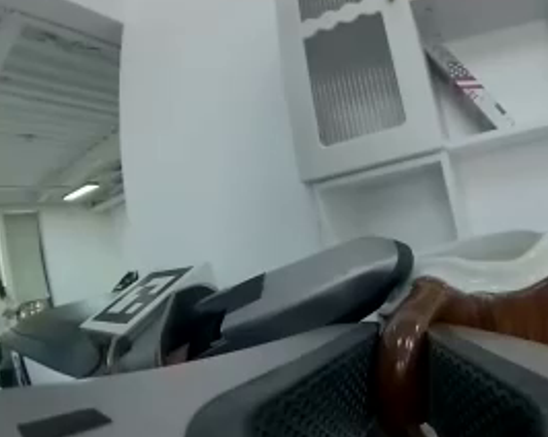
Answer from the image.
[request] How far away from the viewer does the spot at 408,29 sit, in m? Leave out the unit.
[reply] 0.496
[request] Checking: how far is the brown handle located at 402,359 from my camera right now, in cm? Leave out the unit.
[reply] 9.3
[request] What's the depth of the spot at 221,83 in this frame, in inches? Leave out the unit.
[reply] 46.9
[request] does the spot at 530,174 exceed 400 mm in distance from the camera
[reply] Yep
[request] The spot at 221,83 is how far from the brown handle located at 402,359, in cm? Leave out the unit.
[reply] 125.3
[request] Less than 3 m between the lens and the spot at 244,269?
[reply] Yep
